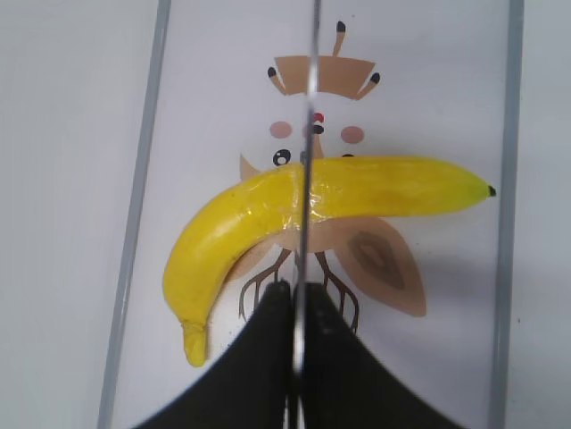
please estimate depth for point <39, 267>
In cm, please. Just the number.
27.4

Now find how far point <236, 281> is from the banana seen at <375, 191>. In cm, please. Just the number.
9.6

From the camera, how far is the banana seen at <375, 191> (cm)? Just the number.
22.3

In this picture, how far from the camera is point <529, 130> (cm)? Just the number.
25.2

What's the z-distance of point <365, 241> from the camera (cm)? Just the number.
25.1

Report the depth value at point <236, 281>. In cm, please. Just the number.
25.5

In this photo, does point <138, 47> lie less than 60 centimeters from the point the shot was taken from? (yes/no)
Yes

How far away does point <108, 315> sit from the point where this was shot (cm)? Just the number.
26.5

